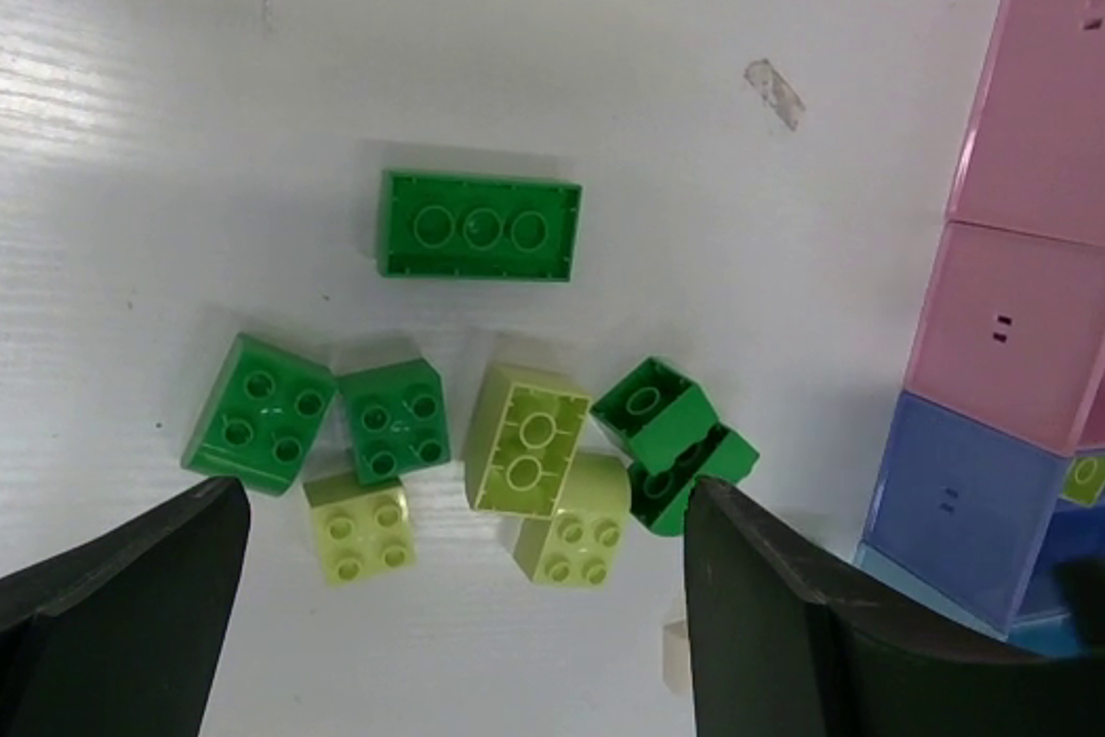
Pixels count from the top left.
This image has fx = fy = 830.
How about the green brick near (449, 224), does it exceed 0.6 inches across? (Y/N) Y
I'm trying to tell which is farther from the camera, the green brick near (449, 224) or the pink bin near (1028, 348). the pink bin
